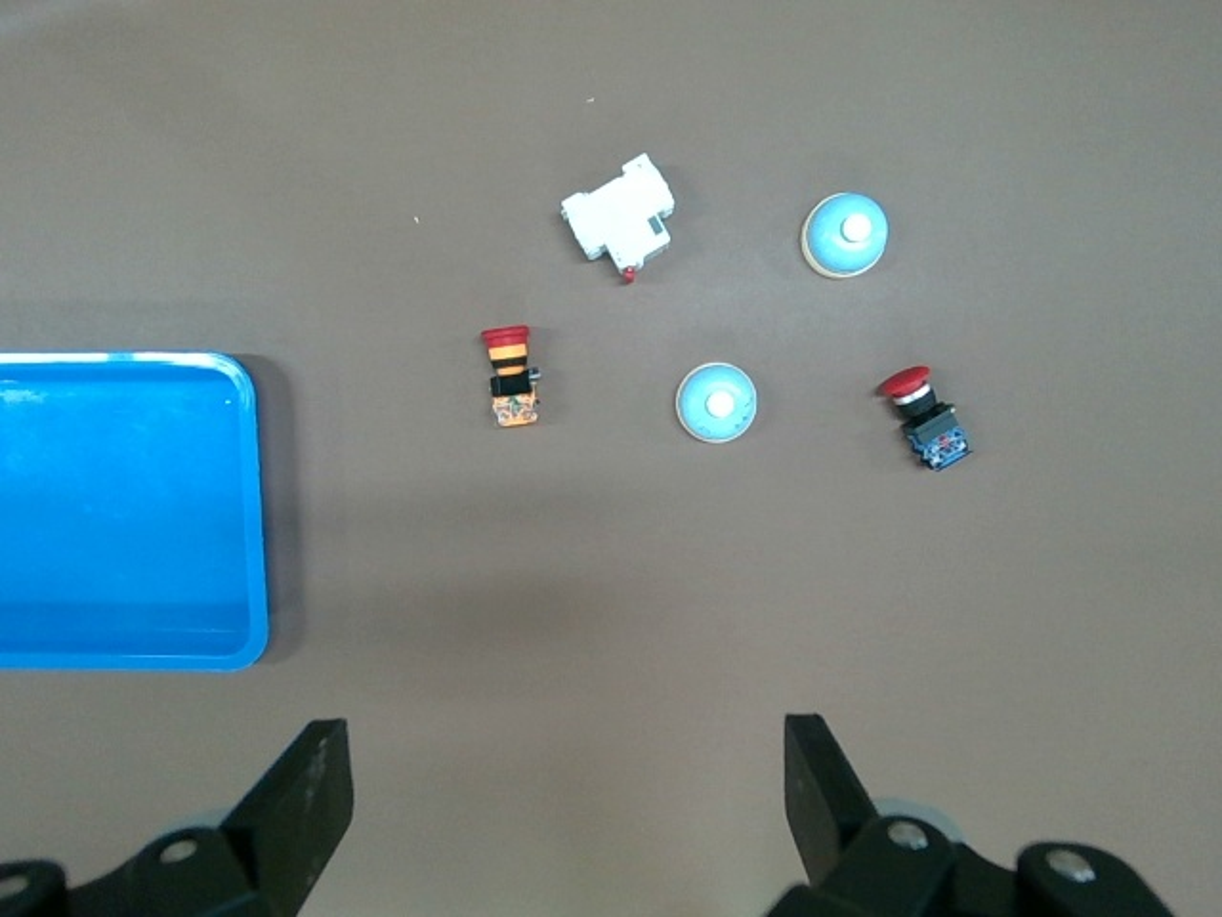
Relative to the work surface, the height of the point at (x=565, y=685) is zero centimetres.
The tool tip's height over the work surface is forty-five centimetres.
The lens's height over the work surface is sixty centimetres.
